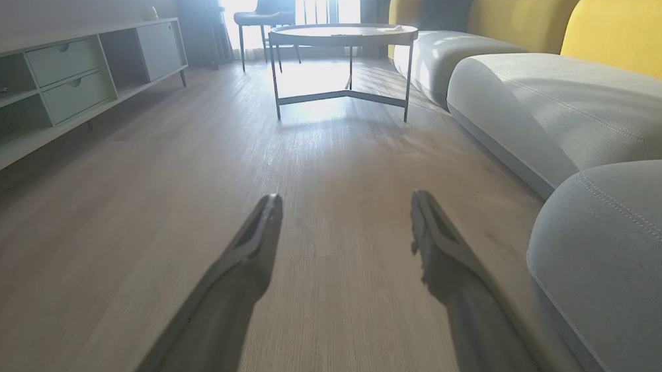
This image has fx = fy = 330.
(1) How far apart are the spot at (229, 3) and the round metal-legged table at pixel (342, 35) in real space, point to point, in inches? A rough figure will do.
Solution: 92 inches
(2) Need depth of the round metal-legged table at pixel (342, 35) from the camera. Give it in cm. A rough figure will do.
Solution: 153 centimeters
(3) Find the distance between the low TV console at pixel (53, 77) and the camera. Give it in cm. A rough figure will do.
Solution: 143 centimeters
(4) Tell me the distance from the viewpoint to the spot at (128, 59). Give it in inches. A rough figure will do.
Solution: 83 inches
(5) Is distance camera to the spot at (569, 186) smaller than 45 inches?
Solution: yes
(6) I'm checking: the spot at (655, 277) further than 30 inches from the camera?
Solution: no
